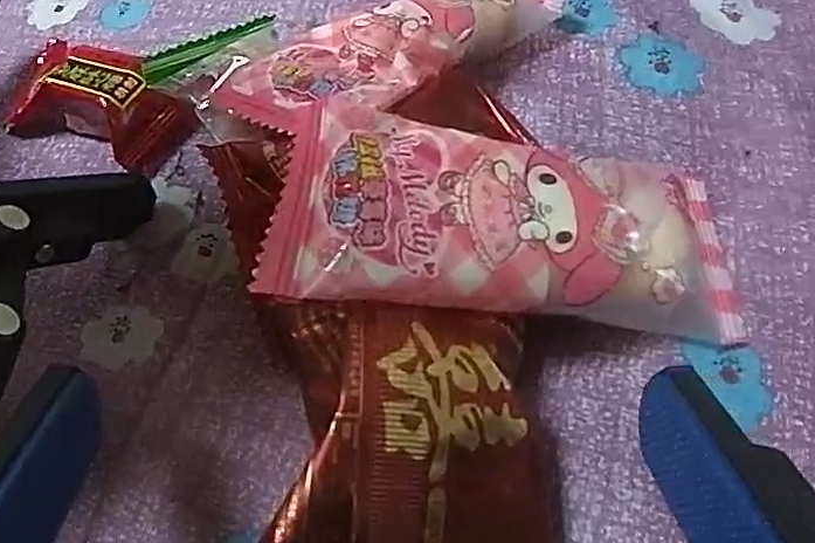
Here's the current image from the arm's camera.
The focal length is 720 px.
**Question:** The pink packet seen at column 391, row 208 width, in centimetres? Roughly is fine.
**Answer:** Approximately 3 cm

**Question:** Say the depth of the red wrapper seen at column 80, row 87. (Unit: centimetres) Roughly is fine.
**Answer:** Approximately 18 cm

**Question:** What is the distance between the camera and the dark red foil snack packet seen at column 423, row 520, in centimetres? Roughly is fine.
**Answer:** Approximately 10 cm

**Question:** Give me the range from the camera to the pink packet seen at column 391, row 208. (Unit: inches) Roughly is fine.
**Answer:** Approximately 5 in

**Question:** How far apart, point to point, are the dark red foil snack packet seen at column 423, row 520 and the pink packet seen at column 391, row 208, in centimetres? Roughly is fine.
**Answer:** Approximately 5 cm

